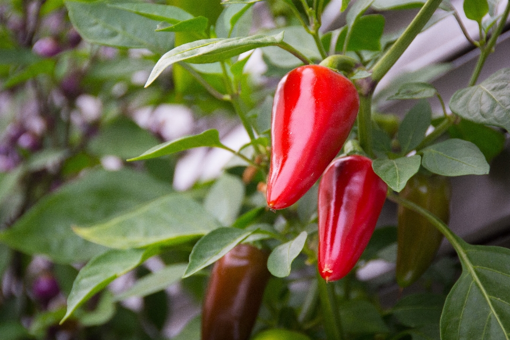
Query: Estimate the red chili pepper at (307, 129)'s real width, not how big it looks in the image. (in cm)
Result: 2.6 centimetres
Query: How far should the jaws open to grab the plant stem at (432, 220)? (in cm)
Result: 0.4 centimetres
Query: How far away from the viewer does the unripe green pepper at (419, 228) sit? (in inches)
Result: 11.8 inches
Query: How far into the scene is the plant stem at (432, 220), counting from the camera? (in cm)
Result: 27.4 centimetres
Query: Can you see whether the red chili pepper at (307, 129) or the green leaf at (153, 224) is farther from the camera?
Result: The green leaf
